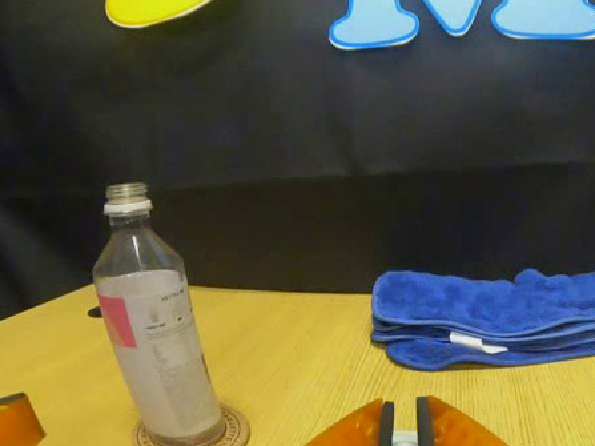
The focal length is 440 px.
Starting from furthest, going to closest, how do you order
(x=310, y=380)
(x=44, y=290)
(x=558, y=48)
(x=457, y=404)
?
1. (x=44, y=290)
2. (x=558, y=48)
3. (x=310, y=380)
4. (x=457, y=404)

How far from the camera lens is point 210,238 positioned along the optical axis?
673 mm

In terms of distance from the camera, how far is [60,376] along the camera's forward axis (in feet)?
1.296

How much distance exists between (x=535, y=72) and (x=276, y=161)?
392 mm

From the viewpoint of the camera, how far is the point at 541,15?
45.3 cm

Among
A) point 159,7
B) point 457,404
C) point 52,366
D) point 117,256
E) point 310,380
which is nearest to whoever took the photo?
point 117,256

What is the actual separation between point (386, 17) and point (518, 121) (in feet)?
0.822

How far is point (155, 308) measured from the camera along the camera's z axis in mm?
252

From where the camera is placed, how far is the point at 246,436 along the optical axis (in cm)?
27.5

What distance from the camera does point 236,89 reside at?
619 mm

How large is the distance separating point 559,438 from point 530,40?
0.541 m

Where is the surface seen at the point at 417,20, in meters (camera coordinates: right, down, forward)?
(0.152, -0.323, 0.520)

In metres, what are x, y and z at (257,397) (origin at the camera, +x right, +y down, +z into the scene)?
(-0.041, 0.165, 0.336)

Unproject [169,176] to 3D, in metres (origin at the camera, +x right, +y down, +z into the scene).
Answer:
(-0.212, -0.084, 0.676)

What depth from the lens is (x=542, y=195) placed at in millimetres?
502

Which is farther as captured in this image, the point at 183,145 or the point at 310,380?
the point at 183,145

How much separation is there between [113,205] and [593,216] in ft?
1.852

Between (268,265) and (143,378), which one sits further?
(268,265)

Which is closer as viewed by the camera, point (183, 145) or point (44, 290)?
point (183, 145)

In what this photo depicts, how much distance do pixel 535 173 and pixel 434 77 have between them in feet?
0.665

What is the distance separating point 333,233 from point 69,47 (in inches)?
26.62

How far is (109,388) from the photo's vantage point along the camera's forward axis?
364mm

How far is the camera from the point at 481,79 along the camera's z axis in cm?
50.3
